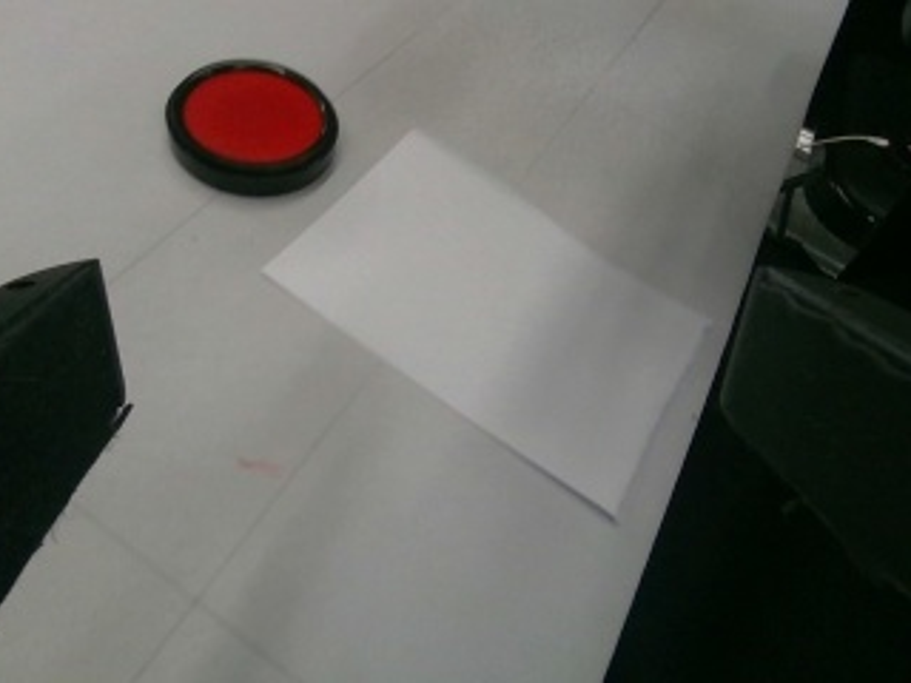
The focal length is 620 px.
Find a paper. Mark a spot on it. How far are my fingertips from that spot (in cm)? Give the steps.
Where the fingertips would meet: at (409, 315), depth ~ 10.8 cm
Paper: at (496, 317), depth ~ 23.7 cm
Ahead = object depth - fingertip depth = 23.7 - 10.8 = 12.9 cm
Right of the fingertips ~ 3.9 cm
Down from the fingertips ~ -0.5 cm
Total distance = sqrt(ahead**2 + right**2 + down**2) = sqrt(12.9**2 + 3.9**2 + (-0.5)**2) = 13.5 cm
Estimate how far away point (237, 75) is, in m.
0.262
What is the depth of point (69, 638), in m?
0.158
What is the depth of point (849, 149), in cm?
77.1
